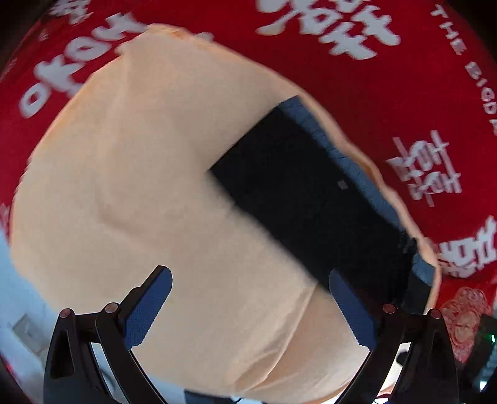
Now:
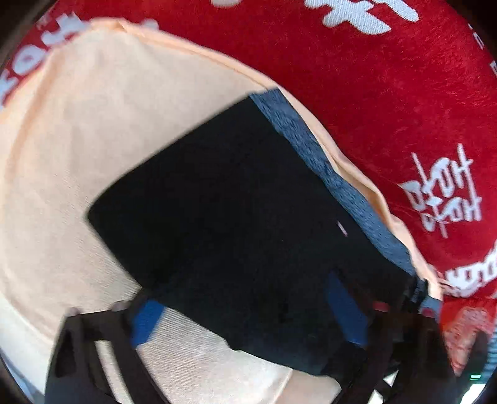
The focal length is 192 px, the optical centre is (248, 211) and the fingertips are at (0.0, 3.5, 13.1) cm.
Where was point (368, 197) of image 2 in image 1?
[364, 168]
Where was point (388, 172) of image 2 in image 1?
[378, 151]
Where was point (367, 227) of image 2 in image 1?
[360, 186]
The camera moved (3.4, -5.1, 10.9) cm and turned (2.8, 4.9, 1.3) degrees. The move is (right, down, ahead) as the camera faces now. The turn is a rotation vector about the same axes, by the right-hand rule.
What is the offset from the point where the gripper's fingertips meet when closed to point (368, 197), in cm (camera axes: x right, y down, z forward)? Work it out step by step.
In image 1: (364, 168)
Lens distortion: too large to triangulate
Depth by eye ≈ 23.0 cm
Right of the camera ≈ 16.8 cm
Down from the camera ≈ -2.0 cm
Offset = (right, down, depth) − fingertips = (16.8, -2.0, 23.0) − (0.0, 3.5, 13.1) = (16.8, -5.5, 9.9) cm
Between the fingers? no
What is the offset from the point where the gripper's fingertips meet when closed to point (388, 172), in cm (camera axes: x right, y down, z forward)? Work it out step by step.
In image 1: (378, 151)
Lens distortion: too large to triangulate
Depth by eye ≈ 20.4 cm
Right of the camera ≈ 18.7 cm
Down from the camera ≈ -5.2 cm
Offset = (right, down, depth) − fingertips = (18.7, -5.2, 20.4) − (0.0, 3.5, 13.1) = (18.7, -8.7, 7.3) cm
Between the fingers? no
